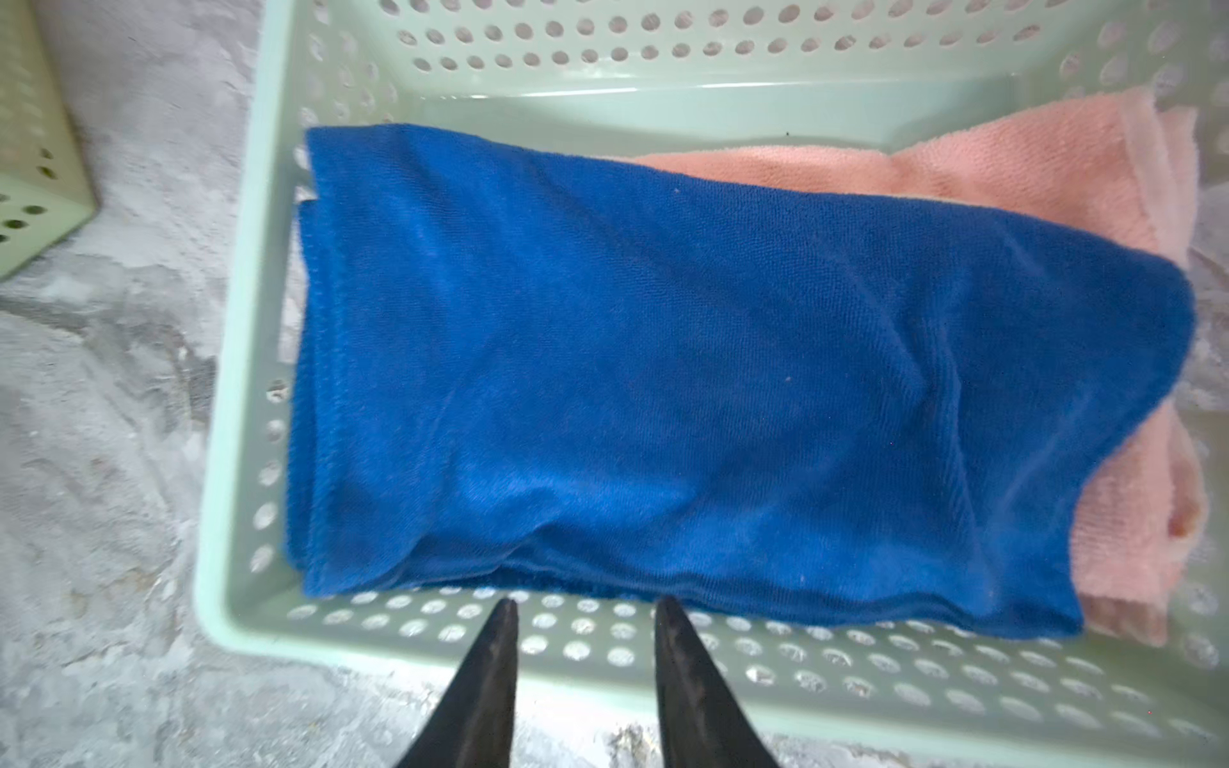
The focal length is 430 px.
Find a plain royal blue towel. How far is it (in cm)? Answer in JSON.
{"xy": [791, 406], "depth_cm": 15.0}
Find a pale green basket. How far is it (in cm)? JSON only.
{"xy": [599, 75], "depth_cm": 22.1}
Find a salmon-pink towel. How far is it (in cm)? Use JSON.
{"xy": [1090, 164], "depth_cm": 14.8}
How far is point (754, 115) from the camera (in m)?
0.22
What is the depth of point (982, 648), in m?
0.15
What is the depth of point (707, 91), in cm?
22.1
